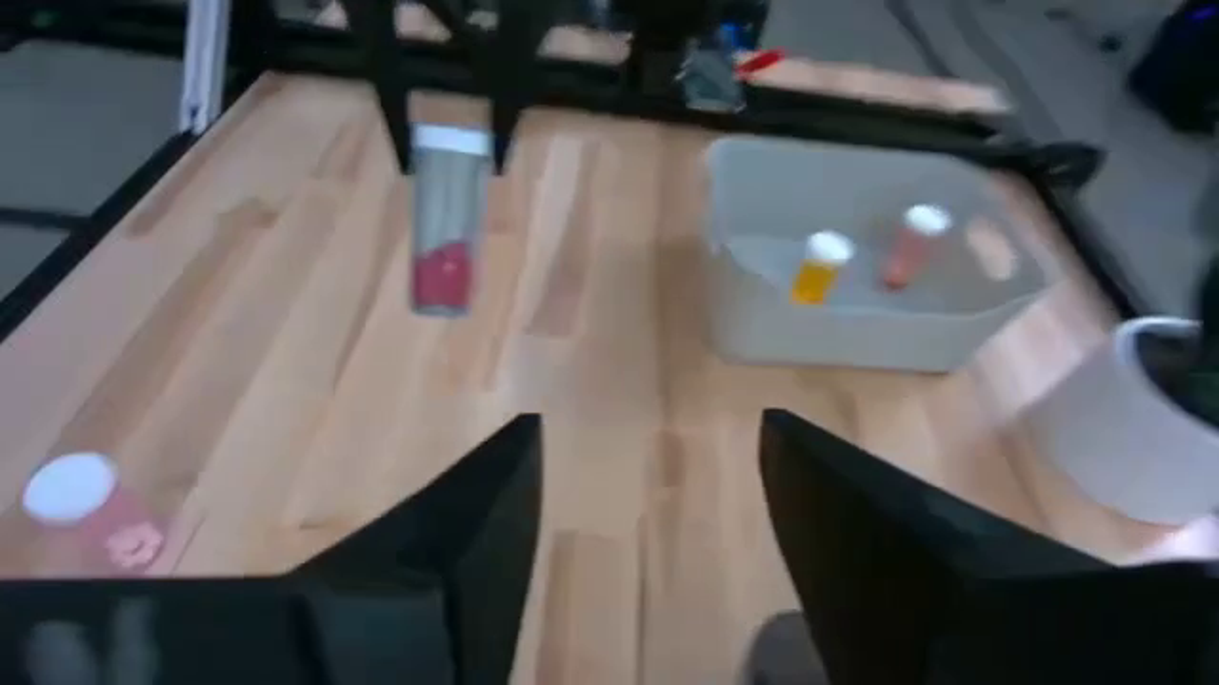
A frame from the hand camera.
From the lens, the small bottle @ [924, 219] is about 409 millimeters away.
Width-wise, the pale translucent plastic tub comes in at 201 millimeters.
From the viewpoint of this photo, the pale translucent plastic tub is 446 millimeters away.
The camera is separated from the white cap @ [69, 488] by 233 millimeters.
